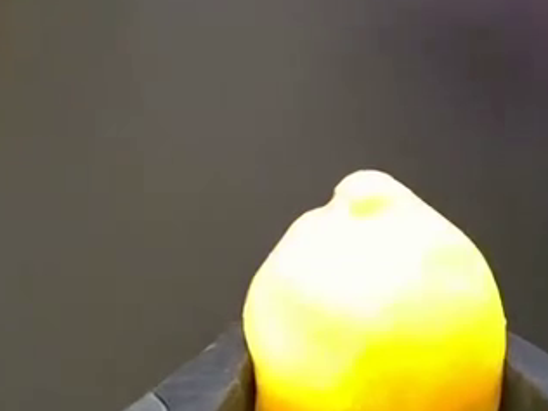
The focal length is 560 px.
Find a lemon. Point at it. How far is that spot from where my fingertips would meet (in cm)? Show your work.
Where the fingertips would meet: at (367, 358), depth: about 11.0 cm
Lemon: at (373, 306), depth: about 8.3 cm
Ahead = object depth - fingertip depth = 8.3 - 11.0 = -2.7 cm
Right of the fingertips: about -0.2 cm
Down from the fingertips: about -1.2 cm
Total distance = sqrt(ahead^2 + right^2 + down^2) = sqrt((-2.7)^2 + (-0.2)^2 + (-1.2)^2) = 3.0 cm
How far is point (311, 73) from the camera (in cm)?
33.6
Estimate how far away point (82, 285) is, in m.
0.32
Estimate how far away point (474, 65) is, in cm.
34.5
